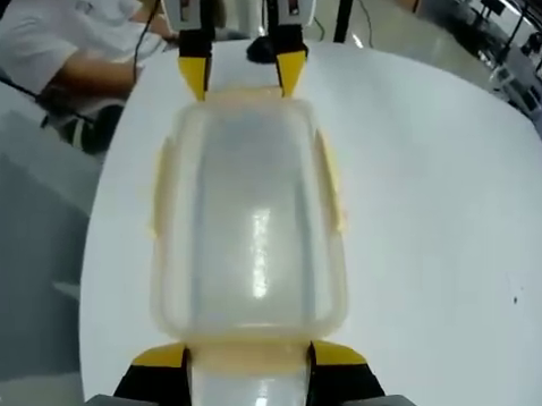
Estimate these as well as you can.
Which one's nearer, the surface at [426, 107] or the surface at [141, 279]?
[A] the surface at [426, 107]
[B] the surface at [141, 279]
B
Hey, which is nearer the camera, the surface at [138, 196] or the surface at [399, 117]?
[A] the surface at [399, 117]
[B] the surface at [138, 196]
B
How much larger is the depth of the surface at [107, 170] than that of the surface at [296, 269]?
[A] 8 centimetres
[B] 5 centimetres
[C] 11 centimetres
A
